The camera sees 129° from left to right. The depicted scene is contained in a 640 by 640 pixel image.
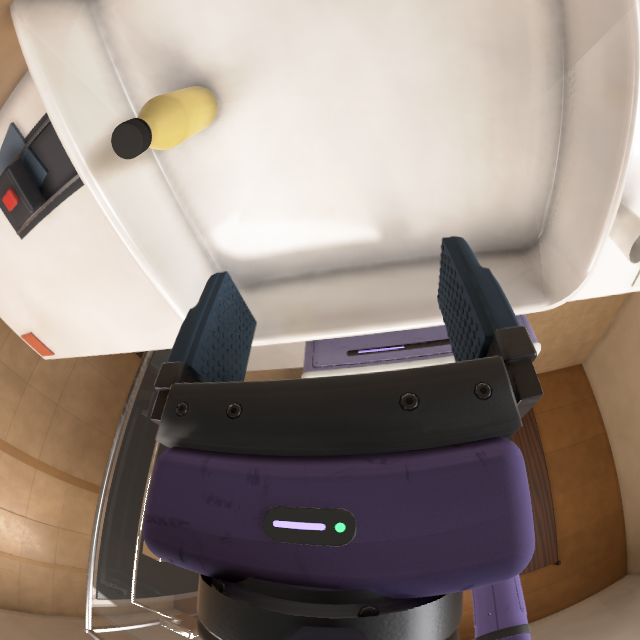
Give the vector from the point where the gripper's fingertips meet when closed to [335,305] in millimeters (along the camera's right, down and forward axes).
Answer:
(11, -1, 221)

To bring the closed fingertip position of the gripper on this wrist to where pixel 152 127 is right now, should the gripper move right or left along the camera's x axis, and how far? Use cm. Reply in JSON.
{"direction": "left", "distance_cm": 13.1}

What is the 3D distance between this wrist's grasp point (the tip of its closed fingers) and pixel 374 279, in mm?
246

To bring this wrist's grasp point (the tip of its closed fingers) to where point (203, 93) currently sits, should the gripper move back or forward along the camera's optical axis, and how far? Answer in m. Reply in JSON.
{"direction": "forward", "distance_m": 0.065}

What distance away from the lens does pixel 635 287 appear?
375mm

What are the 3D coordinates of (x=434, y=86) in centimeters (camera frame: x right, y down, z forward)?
(11.3, -23.1, 19.9)

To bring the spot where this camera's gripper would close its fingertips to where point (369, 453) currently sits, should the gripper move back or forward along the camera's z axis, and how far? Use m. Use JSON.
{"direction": "back", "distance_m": 0.073}

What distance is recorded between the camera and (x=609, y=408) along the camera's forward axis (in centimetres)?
178.2

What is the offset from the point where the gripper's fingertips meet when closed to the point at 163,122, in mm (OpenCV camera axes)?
(-127, -134, 27)

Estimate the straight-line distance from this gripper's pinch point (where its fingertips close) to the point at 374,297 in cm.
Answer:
22.2

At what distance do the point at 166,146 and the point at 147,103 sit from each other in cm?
4.4

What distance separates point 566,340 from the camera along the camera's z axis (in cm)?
202.5

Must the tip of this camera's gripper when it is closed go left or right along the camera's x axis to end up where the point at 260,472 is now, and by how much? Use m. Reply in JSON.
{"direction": "left", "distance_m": 0.021}

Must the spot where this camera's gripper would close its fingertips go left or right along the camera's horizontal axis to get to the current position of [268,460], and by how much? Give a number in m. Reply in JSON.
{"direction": "left", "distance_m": 0.020}

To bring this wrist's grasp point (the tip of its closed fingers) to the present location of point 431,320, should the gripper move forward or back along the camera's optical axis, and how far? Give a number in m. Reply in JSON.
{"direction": "forward", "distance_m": 0.177}

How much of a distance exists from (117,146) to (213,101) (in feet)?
0.401

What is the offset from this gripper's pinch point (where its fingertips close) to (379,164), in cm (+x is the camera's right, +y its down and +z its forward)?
(5.7, -15.3, 14.5)

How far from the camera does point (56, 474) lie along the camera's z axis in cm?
118.9

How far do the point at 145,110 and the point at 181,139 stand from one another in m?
0.043

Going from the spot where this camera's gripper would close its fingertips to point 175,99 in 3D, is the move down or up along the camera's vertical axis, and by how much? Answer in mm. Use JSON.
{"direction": "up", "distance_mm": 160}
